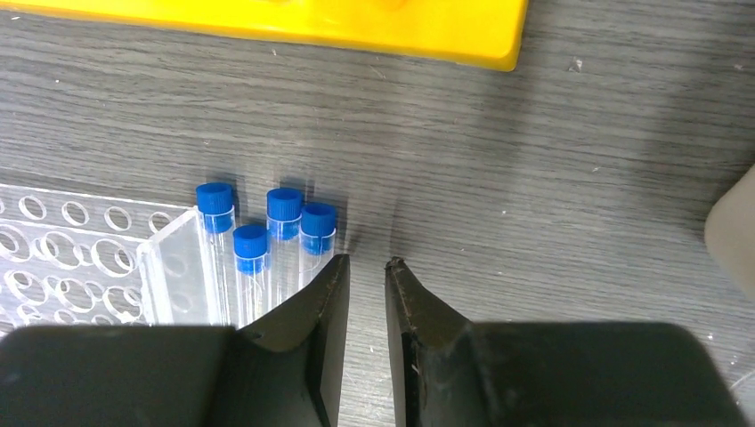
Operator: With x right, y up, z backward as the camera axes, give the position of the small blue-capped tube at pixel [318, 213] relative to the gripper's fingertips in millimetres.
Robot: (-17, 20, 11)
